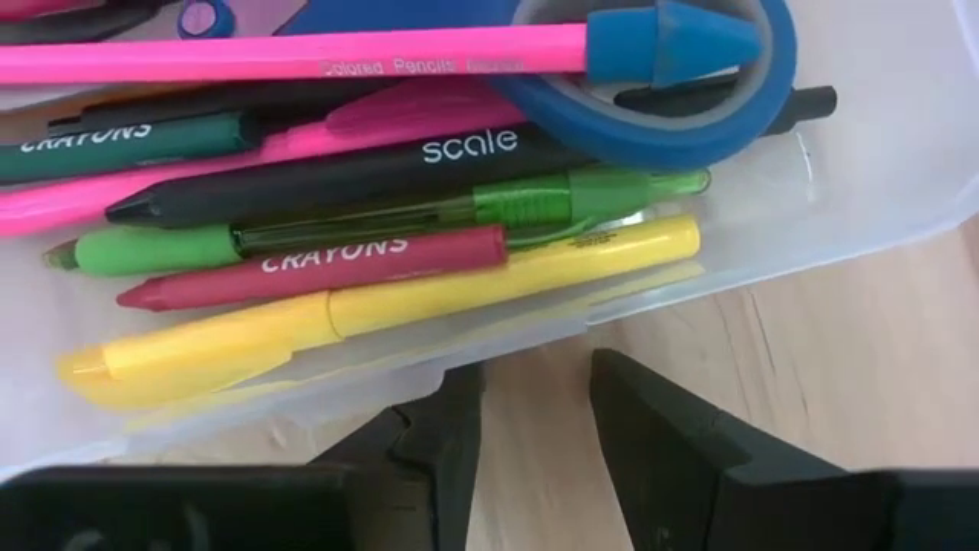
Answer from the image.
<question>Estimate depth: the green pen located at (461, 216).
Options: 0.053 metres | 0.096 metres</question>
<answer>0.096 metres</answer>
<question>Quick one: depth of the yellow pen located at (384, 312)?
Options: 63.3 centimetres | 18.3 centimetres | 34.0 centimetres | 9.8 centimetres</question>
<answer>9.8 centimetres</answer>
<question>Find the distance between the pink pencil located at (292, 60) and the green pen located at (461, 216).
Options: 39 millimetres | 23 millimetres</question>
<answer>39 millimetres</answer>
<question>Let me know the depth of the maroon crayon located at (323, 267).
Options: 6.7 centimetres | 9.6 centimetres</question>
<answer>9.6 centimetres</answer>
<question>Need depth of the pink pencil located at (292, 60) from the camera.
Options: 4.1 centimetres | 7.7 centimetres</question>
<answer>7.7 centimetres</answer>
